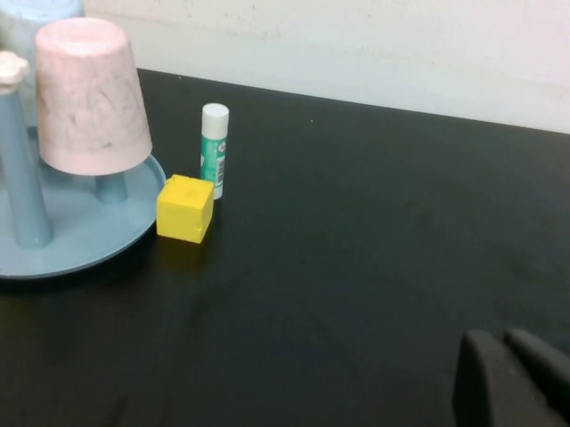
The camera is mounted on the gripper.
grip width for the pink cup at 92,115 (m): 0.06
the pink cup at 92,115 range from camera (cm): 32
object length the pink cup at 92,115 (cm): 9
